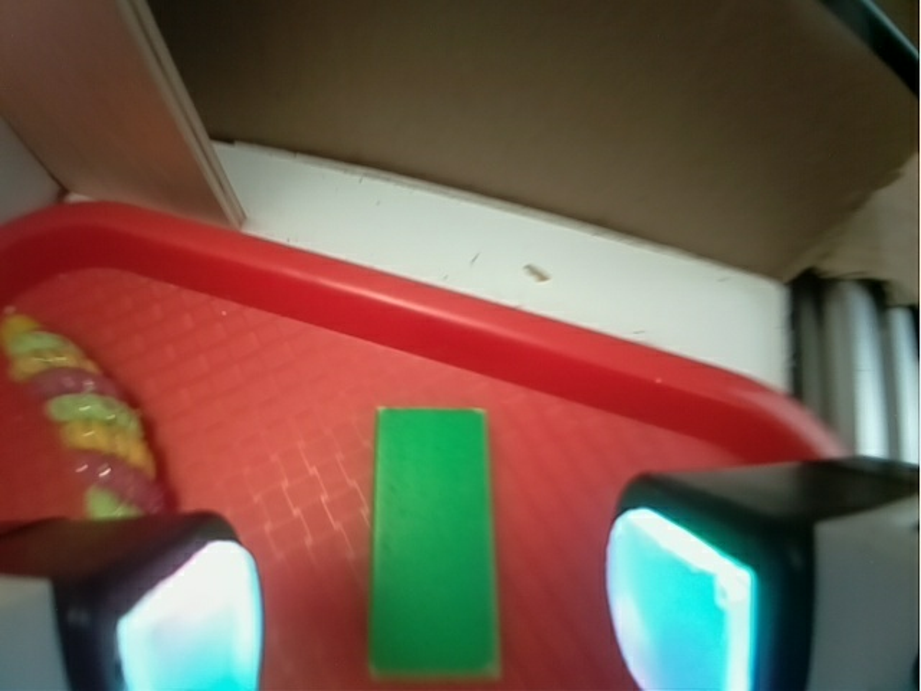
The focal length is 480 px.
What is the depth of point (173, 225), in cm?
15.9
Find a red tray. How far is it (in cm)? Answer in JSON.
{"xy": [288, 303], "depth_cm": 15.9}
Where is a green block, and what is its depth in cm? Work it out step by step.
Pixel: (432, 542)
Opposite edges: (371, 543), (494, 543)
Size in pixels = 494 - 371 = 123 px
Real size: about 3.1 cm
Distance = focal length * real size / size in pixels = 480 * 3.1 / 123 = 12.1 cm
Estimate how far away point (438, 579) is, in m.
0.117
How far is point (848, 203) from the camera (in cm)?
13.9
